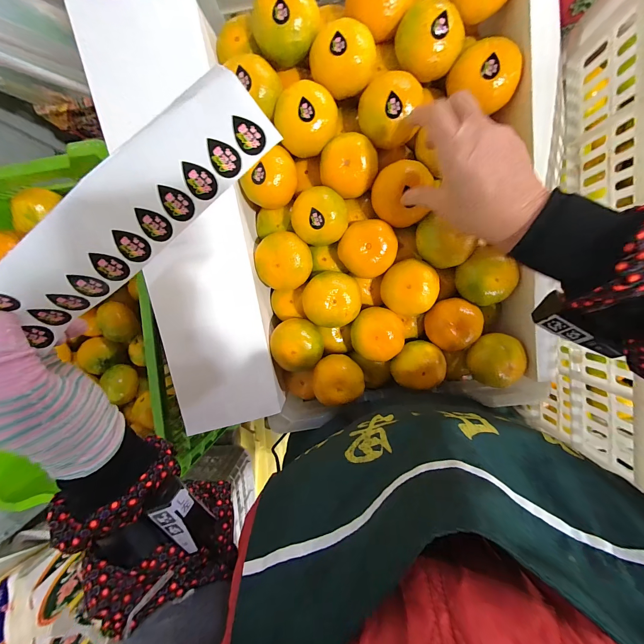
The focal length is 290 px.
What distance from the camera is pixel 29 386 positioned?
0.186 m

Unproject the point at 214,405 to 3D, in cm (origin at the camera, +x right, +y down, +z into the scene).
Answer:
(-13.2, 10.3, 36.1)

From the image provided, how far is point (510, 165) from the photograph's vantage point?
0.229 meters

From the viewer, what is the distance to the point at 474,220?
245 millimetres

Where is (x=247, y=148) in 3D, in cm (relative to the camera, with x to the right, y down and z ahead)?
(-4.5, -10.5, 17.7)

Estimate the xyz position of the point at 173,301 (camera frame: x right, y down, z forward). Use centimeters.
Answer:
(-16.9, -2.3, 33.4)

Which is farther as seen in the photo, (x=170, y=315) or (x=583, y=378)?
(x=583, y=378)

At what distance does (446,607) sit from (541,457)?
0.408 ft

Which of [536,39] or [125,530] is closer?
[125,530]

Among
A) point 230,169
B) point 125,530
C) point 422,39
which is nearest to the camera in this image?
point 230,169

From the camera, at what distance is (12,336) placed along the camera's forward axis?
0.178m

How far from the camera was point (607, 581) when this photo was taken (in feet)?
0.440

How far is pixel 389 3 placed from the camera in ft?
0.948

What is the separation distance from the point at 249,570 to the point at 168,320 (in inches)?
9.97

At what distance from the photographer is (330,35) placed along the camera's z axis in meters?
0.291

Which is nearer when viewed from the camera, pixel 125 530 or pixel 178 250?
pixel 125 530

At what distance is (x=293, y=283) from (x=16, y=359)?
9.67 inches

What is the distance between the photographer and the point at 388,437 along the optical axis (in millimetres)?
226

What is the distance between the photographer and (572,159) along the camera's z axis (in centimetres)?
35.7

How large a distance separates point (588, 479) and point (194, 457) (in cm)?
49.5

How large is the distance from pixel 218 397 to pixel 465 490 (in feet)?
0.972

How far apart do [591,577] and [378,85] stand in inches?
15.58

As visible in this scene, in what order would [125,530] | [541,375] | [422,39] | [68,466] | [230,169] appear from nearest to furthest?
1. [230,169]
2. [68,466]
3. [125,530]
4. [422,39]
5. [541,375]
